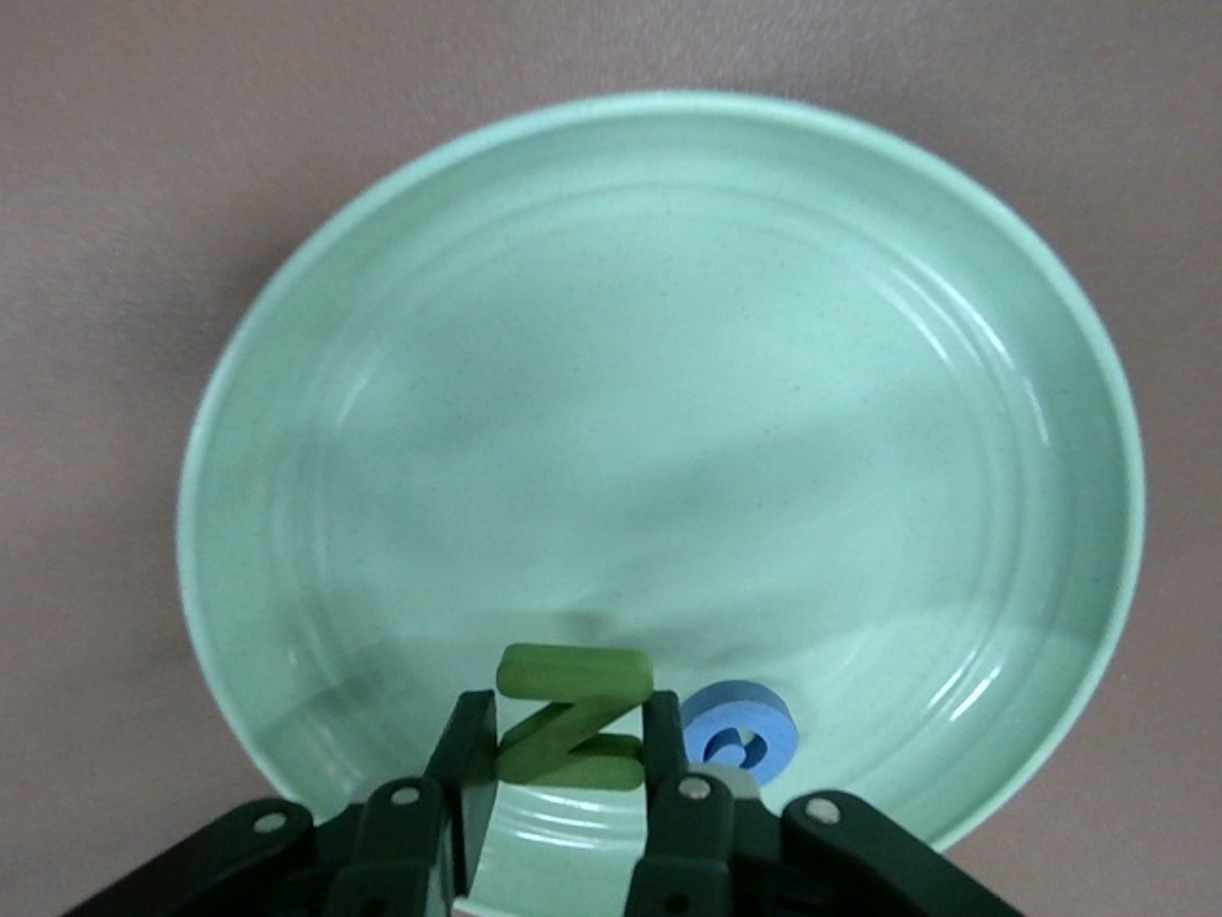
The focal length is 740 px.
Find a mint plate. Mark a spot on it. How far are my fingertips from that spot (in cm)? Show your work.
Where the fingertips would meet: pixel (566, 730), depth ≈ 16.4 cm
Mint plate: pixel (382, 308), depth ≈ 14.8 cm
Ahead = object depth − fingertip depth = 14.8 − 16.4 = -1.6 cm
Right of the fingertips ≈ -3.6 cm
Down from the fingertips ≈ -9.0 cm
Straight-line distance = √(ahead² + right² + down²) = √((-1.6)² + (-3.6)² + (-9.0)²) = 9.8 cm
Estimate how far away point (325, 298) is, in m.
0.137
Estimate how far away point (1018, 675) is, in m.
0.175
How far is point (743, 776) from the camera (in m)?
0.149
